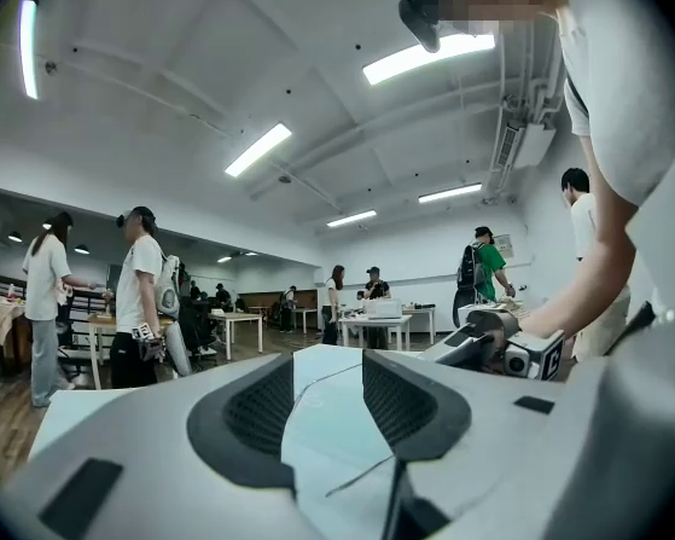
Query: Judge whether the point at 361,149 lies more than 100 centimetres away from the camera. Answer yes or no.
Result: yes
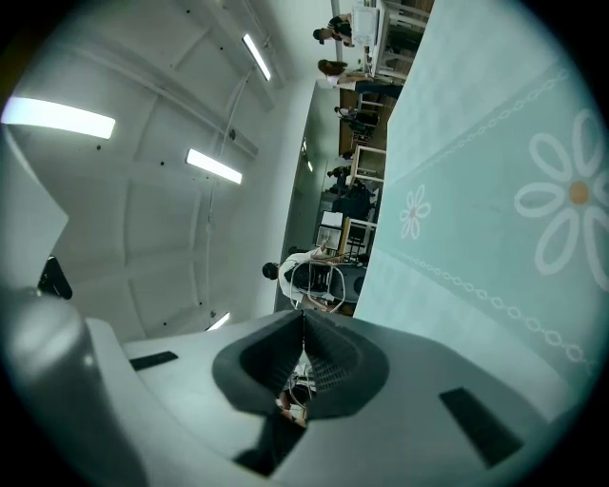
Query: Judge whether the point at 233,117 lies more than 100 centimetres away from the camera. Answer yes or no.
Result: yes
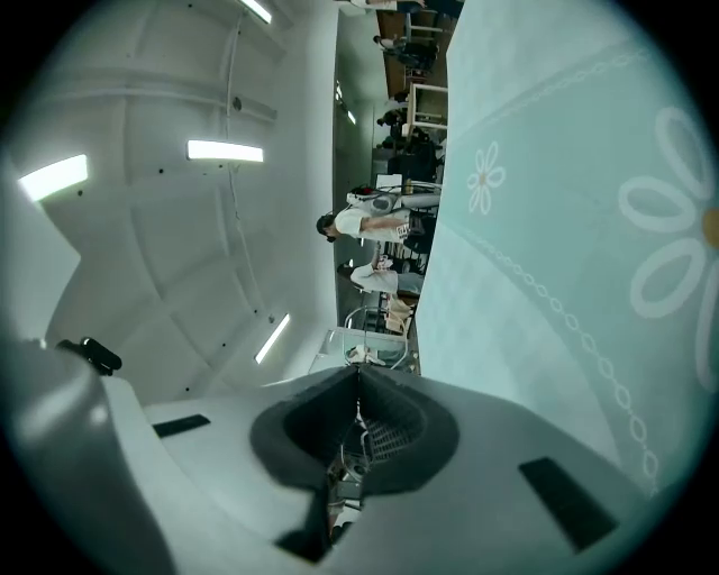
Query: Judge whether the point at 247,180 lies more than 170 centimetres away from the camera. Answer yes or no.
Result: yes
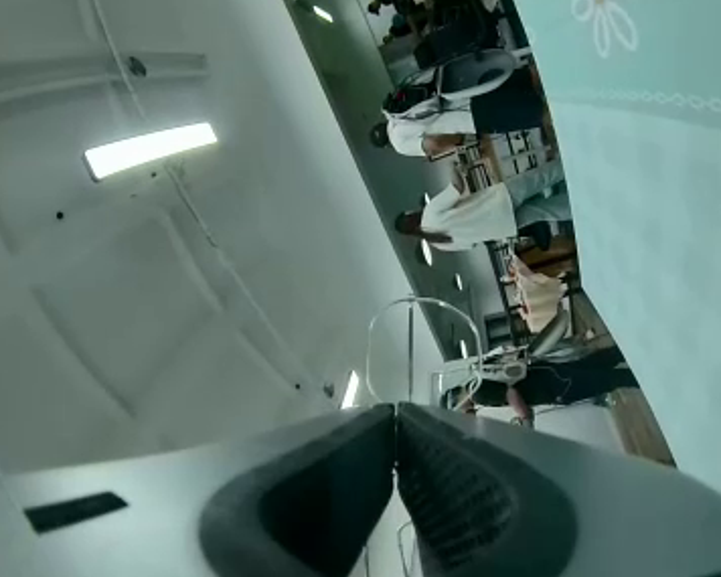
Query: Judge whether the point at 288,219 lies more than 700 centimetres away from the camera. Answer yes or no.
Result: no
